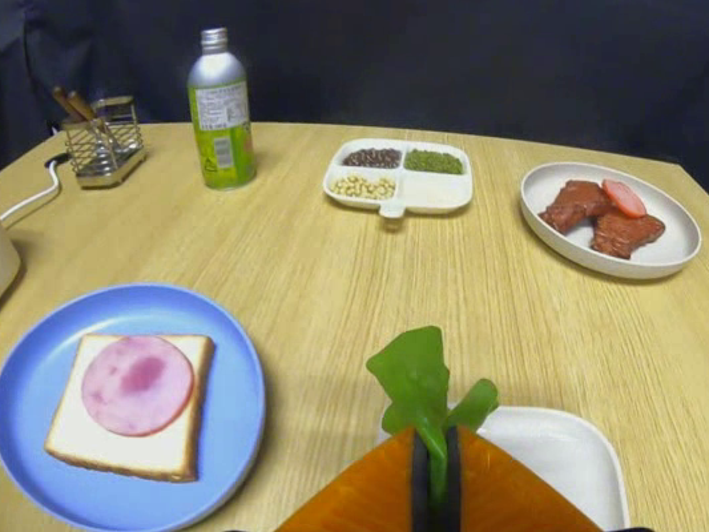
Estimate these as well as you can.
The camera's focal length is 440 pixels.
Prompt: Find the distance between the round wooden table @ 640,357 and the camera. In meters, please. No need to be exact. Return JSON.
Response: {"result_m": 0.26}

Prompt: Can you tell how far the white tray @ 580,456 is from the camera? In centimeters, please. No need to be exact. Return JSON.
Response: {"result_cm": 20}

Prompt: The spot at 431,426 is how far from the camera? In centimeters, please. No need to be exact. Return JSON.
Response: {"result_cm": 14}

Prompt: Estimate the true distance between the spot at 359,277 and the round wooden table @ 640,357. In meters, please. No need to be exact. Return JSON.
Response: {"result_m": 0.23}

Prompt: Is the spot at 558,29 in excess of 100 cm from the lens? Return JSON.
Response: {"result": false}

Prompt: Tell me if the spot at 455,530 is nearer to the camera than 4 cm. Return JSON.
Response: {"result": false}

